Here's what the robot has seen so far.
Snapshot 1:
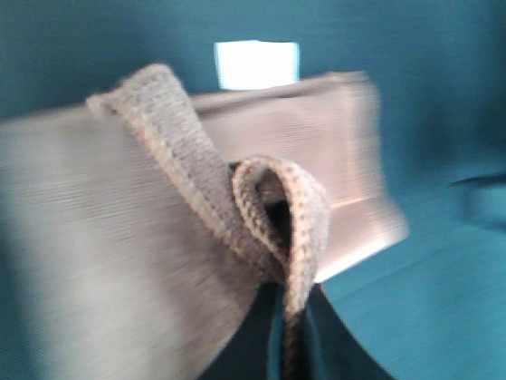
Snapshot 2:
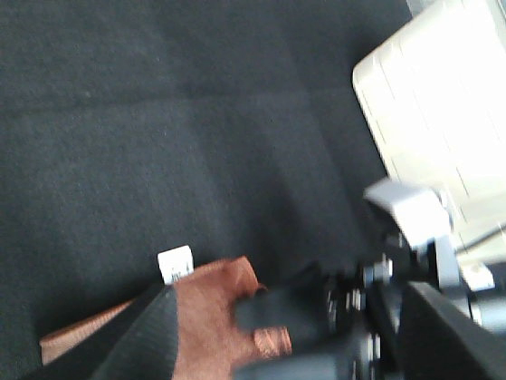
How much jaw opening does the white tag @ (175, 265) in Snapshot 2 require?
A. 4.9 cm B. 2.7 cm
B.
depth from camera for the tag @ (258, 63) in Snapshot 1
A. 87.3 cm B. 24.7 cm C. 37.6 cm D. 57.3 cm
B.
